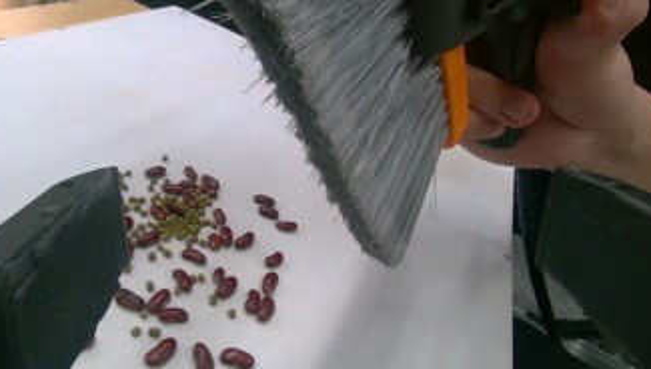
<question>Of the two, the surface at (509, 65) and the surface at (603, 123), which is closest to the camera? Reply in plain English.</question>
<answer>Checking the surface at (509, 65) against the surface at (603, 123), the one with less depth is the surface at (509, 65).</answer>
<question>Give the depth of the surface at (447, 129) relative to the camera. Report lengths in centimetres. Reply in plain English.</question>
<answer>The distance between the camera and the surface at (447, 129) comes out to 18 cm.</answer>
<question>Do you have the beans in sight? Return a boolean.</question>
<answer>True</answer>
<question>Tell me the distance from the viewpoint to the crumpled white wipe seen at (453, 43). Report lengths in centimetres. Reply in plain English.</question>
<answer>I'd need a view that shows the crumpled white wipe, and this one doesn't.</answer>
